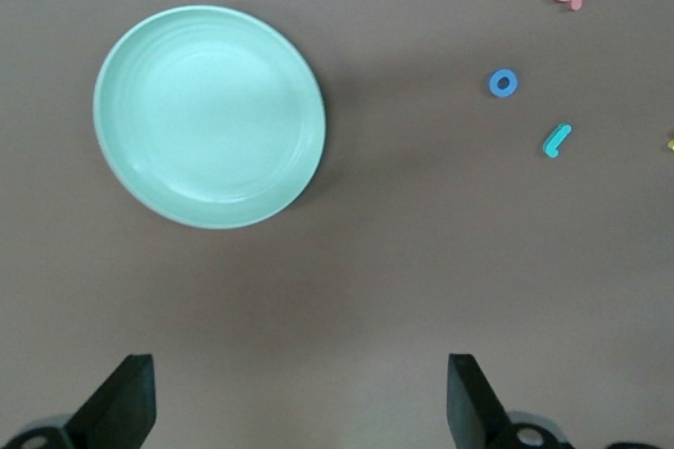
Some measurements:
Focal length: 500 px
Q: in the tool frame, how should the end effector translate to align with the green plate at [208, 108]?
Left 10.2 centimeters / up 9.9 centimeters
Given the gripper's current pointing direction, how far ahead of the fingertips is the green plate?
~29.0 centimeters
